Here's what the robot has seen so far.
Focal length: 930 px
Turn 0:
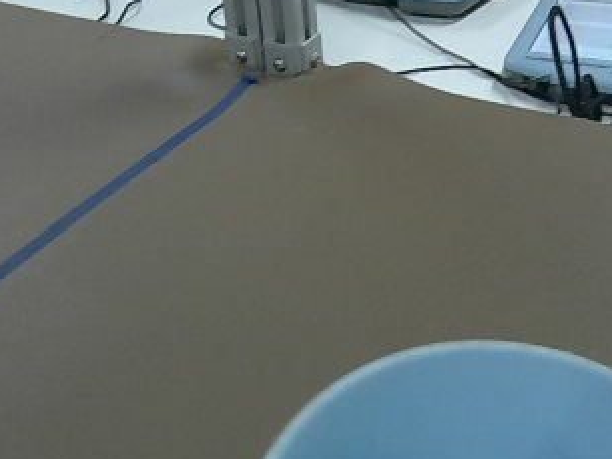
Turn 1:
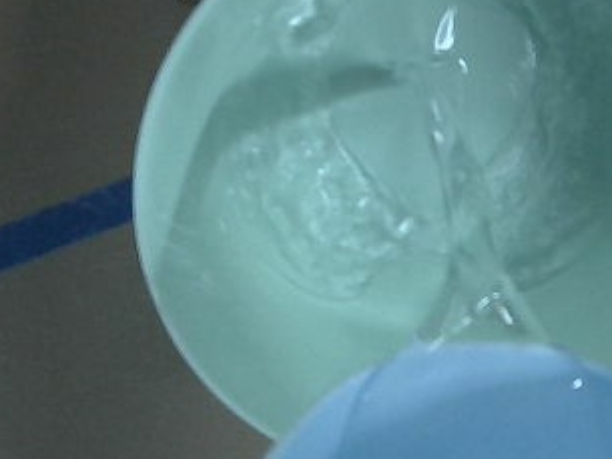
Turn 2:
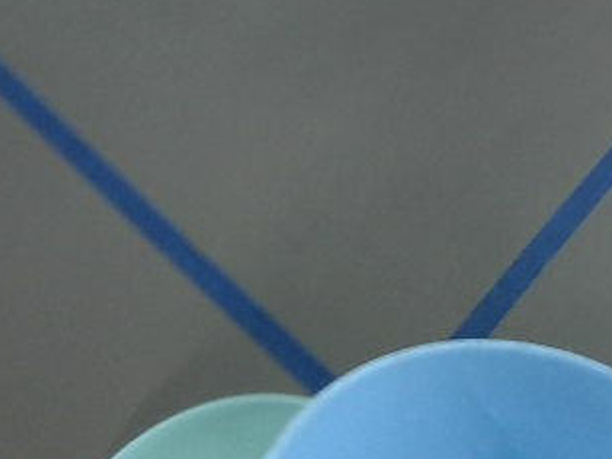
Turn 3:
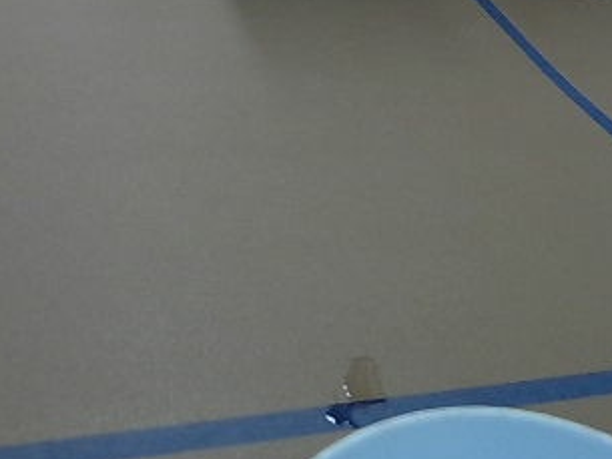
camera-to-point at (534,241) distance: 35.2 centimetres
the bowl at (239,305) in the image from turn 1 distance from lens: 19.5 centimetres
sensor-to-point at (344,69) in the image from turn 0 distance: 67.1 centimetres
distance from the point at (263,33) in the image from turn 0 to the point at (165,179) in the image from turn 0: 15.3 centimetres
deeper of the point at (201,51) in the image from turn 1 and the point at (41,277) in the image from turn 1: the point at (41,277) in the image from turn 1
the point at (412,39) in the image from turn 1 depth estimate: 19.1 centimetres
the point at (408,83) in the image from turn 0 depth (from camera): 64.5 centimetres
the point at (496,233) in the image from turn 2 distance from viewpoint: 33.6 centimetres
